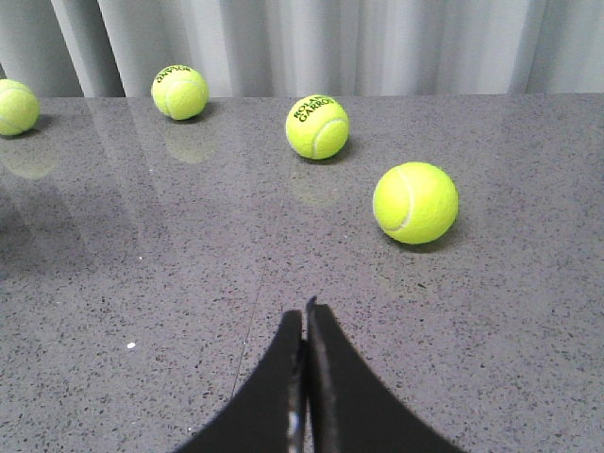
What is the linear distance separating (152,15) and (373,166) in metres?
0.39

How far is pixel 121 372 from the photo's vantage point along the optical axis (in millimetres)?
304

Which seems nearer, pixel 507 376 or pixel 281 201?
pixel 507 376

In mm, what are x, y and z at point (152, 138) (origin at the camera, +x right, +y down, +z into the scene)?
(-181, -95, 574)

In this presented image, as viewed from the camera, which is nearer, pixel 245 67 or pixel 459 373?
pixel 459 373

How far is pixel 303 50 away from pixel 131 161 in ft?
0.90

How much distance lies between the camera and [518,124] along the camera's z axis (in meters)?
0.55

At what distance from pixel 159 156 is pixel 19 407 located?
310mm

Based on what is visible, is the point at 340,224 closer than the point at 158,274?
No

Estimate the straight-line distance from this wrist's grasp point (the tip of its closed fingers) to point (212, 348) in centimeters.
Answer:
21.5

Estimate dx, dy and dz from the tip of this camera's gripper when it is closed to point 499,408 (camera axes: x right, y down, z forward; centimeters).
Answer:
(11.3, 7.9, 15.4)

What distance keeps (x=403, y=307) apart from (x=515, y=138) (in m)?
0.29

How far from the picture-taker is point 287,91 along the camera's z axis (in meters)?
0.68

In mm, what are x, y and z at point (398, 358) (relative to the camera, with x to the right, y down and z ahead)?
(64, 92, 300)

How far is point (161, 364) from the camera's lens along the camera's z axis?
0.31 m

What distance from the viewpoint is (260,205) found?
44.6 centimetres

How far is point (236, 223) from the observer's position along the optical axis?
0.42m

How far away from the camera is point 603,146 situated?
49.6 cm

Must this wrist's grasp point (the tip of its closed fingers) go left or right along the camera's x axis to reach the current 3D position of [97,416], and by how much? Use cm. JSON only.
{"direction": "left", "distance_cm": 12.3}

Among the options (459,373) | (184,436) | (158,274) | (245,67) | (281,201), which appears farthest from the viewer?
(245,67)

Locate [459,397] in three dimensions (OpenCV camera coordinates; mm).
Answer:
(94, 107, 276)

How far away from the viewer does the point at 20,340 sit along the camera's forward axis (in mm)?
331

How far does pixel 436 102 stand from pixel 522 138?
0.13m

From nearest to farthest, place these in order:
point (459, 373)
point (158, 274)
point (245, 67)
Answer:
1. point (459, 373)
2. point (158, 274)
3. point (245, 67)

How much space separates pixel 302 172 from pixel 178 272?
17.8cm

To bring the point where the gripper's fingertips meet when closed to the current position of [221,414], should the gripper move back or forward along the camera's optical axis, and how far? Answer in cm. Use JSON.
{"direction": "back", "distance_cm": 4.5}

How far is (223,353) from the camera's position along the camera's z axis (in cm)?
31.1
